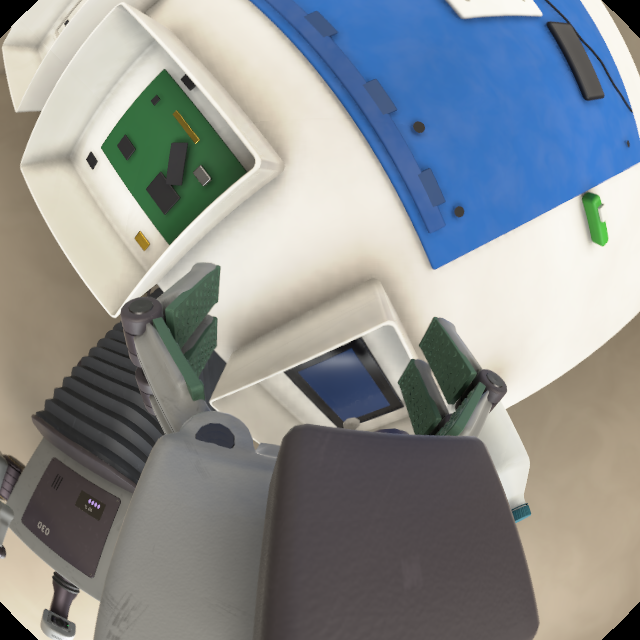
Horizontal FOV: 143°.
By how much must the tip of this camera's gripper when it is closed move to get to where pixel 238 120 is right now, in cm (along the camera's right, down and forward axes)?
(-7.1, -17.8, 3.0)

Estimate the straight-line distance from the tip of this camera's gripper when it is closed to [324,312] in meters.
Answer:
0.184

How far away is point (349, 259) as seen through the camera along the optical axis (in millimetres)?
315

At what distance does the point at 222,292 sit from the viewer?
1.138 ft

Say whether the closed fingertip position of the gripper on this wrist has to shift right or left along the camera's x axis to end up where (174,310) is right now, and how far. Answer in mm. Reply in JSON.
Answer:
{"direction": "left", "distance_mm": 50}

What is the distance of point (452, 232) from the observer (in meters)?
0.277

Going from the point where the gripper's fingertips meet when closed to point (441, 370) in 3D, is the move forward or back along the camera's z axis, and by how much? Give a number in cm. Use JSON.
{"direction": "back", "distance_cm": 2.3}

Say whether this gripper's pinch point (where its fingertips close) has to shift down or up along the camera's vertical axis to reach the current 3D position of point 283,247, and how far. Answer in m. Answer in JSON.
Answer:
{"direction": "up", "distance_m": 0.097}

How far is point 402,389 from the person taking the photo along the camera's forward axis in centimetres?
14.5

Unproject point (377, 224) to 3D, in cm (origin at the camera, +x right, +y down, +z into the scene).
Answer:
(6.9, -11.5, 28.9)

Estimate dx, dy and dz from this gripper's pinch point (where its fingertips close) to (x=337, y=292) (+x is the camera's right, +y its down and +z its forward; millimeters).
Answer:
(23, -43, 204)

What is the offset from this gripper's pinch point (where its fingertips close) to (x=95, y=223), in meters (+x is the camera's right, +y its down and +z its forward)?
(-0.328, -0.147, 0.118)

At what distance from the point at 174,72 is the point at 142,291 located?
0.295m

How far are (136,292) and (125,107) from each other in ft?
0.901

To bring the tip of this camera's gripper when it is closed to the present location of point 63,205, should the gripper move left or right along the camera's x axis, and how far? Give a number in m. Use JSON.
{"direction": "left", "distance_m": 0.358}

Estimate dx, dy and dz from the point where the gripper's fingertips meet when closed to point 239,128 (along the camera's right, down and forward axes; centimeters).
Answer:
(-6.3, -15.5, 1.8)

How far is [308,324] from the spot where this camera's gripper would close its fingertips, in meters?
0.183

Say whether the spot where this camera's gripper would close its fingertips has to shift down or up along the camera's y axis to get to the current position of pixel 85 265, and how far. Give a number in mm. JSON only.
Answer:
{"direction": "up", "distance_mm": 76}

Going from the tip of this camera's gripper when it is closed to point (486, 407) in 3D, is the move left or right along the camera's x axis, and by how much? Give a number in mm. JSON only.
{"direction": "right", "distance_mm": 64}

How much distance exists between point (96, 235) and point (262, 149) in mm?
276
